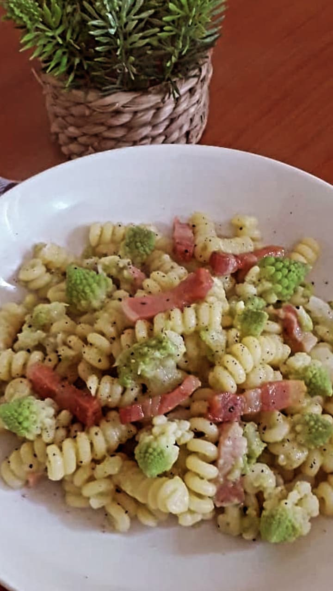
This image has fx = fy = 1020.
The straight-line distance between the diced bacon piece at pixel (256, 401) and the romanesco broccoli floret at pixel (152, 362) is 2 inches.
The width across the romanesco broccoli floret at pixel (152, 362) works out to 1 inch.
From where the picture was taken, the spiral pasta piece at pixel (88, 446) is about 16 inches away.
